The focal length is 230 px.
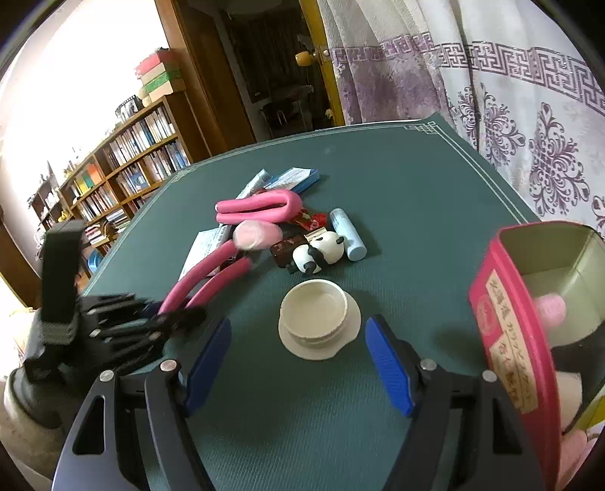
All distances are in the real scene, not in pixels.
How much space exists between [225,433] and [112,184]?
194.9 centimetres

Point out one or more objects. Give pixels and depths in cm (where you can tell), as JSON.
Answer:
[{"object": "foam roller", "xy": [211, 264], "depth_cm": 21.6}, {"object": "red tin", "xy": [507, 332]}, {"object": "blue tube", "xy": [347, 233], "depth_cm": 21.9}, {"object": "dark bar", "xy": [287, 249], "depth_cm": 22.4}, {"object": "cream lid", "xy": [313, 313], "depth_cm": 16.7}]

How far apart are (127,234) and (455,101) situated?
0.75m

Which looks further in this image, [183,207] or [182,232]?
[183,207]

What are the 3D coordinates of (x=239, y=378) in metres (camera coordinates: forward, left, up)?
(0.162, 0.047, -0.097)

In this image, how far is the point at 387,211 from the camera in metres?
0.26

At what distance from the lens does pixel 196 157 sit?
127.7 cm

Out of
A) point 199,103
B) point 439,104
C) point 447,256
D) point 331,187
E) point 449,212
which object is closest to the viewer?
point 447,256

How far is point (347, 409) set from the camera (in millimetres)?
128

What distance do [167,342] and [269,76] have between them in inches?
137.49

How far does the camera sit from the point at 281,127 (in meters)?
2.78

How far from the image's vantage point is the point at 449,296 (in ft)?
0.53

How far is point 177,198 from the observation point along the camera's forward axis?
0.46 meters

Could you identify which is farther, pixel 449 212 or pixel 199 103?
pixel 199 103

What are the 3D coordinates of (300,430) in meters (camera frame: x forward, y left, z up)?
(0.124, -0.001, -0.116)

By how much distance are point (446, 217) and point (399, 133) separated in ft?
1.00

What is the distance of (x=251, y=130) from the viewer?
7.572 ft

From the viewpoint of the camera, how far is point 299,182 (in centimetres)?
31.9
